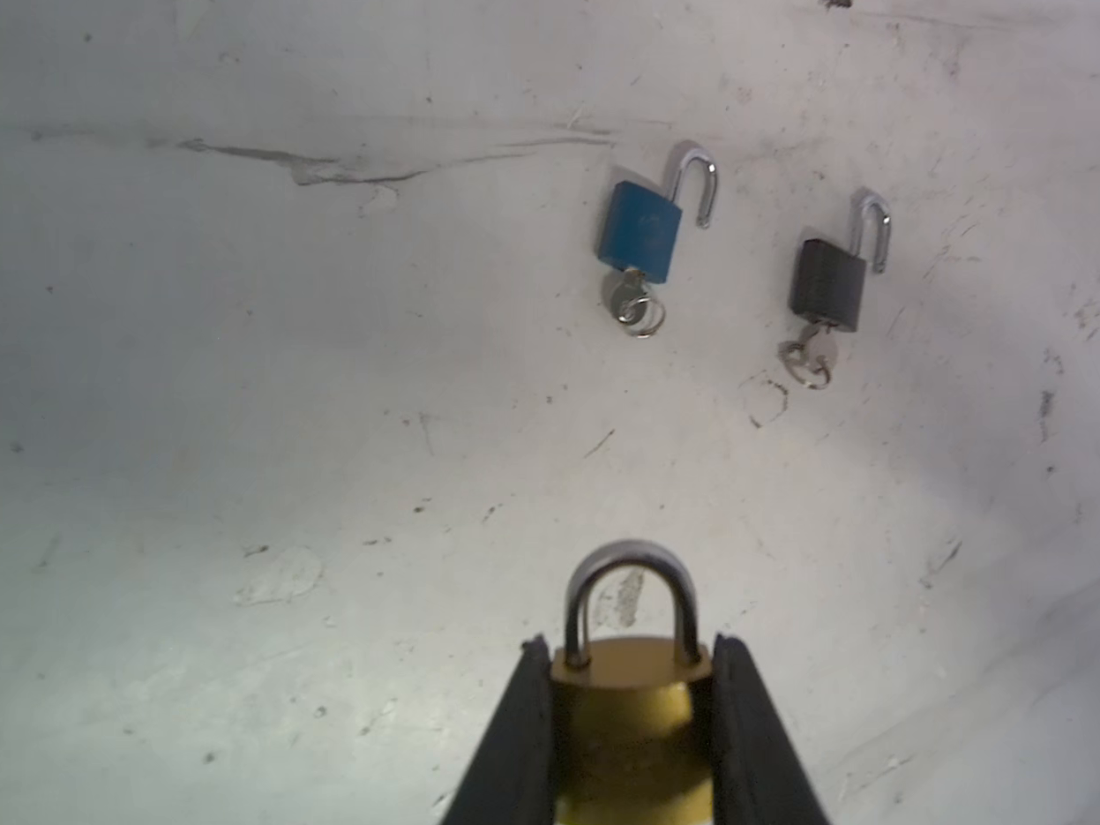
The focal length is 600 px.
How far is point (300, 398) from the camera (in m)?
0.153
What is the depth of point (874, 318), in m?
0.264
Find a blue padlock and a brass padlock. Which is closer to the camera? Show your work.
Blue padlock: pixel (643, 217), depth: about 19.1 cm
Brass padlock: pixel (631, 687), depth: about 7.8 cm
Compare the depths: 7.8 < 19.1
Closer to the camera: brass padlock
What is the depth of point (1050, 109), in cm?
33.8
